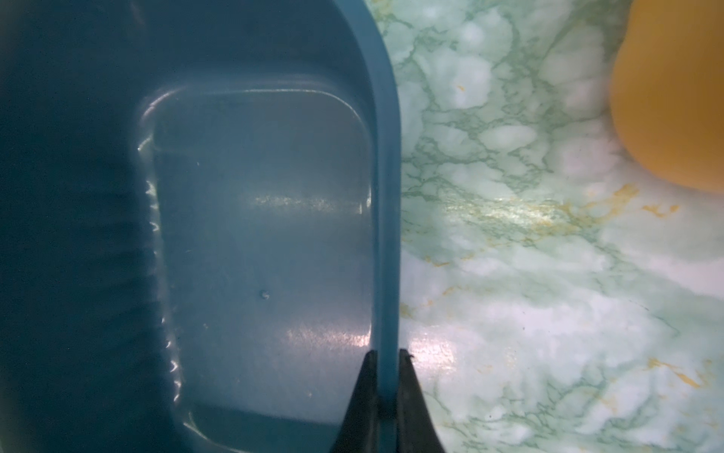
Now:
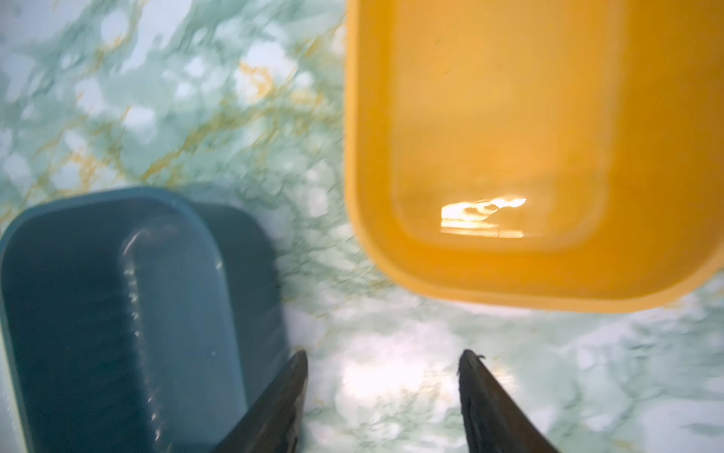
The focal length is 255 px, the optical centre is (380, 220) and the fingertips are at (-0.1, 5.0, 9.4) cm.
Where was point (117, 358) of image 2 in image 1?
[124, 281]
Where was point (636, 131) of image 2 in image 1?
out of view
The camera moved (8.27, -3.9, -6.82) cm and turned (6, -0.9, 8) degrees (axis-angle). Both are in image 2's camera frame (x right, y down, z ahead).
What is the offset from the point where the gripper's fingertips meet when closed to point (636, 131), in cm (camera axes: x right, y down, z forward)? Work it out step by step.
Same point in image 1: out of view, so can't triangulate
Depth ≈ 14.5 cm
Right of the camera ≈ 14.6 cm
Down from the camera ≈ -4.8 cm
Offset = (right, down, depth) - fingertips = (14.6, -4.8, 14.5) - (-0.1, 5.0, 9.4) = (14.7, -9.8, 5.1) cm
Is that point where the fingertips would close? no
